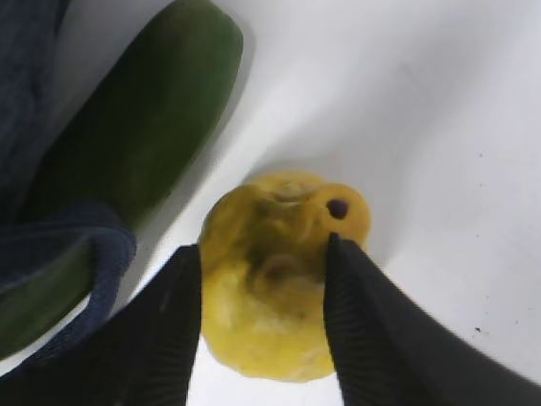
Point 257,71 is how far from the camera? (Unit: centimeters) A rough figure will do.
Point 257,71 sits about 20 centimeters away.
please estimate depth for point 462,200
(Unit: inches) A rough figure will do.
The depth is 8 inches.
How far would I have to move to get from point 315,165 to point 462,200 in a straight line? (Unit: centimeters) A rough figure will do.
~6 centimeters
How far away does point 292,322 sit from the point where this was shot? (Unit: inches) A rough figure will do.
Its depth is about 5 inches.
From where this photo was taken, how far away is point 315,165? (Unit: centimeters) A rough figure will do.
I'd say 20 centimeters.
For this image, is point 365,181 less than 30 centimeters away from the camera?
Yes.
